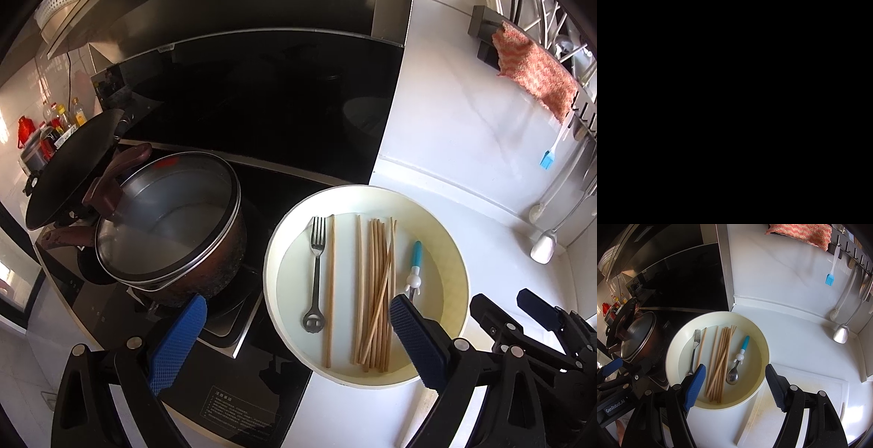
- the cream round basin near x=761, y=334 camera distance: 28.8 cm
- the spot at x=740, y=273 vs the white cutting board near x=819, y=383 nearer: the white cutting board near x=819, y=383
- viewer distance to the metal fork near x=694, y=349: 32.7 cm
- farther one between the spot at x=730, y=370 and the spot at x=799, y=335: the spot at x=799, y=335
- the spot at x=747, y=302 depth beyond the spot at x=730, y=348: 12.2 cm
